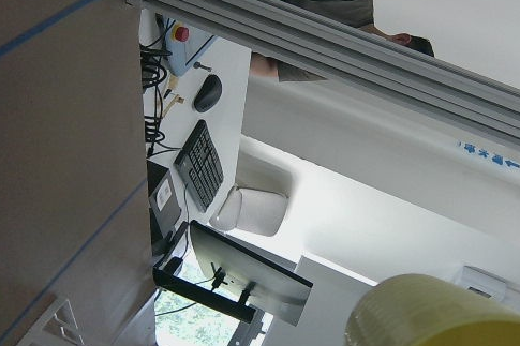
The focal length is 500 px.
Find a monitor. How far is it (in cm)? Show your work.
Position in the image: (265, 285)
Opposite edges: (193, 248), (304, 307)
Apparent span = sqrt((304 - 193)**2 + (307 - 248)**2) = 126 px
Physical span ~ 31.4 cm
Distance = focal length * physical span / apparent span = 500 * 31.4 / 126 = 124.6 cm
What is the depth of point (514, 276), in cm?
255.6
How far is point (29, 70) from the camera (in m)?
0.512
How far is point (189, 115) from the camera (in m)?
1.244
